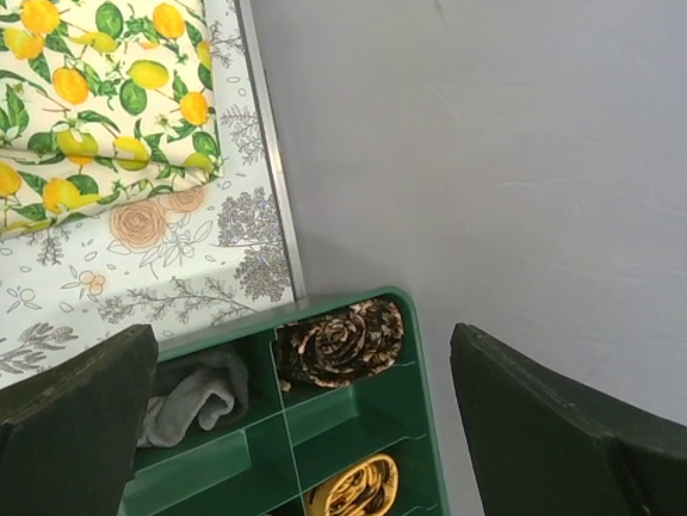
What is the separation between the fingertips and the green compartment tray @ (x=278, y=314)? Tell me briefly.
22 centimetres.
Measure how far the lemon-print cloth @ (x=51, y=60) is from the gripper's fingertips. Tell me briefly.
27 centimetres in a straight line.
